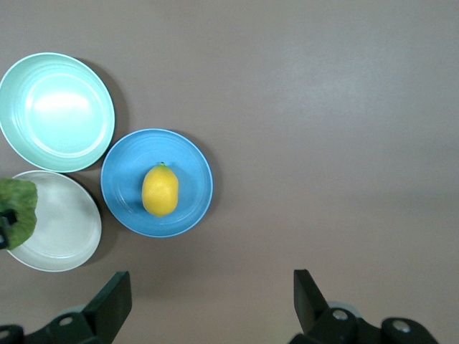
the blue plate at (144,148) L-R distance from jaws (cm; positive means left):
+13.9
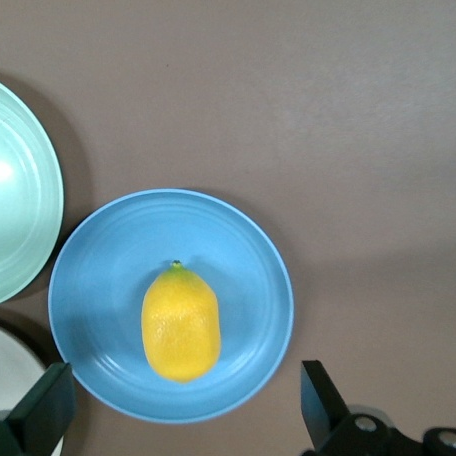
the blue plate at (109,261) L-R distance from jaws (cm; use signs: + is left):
+7.4
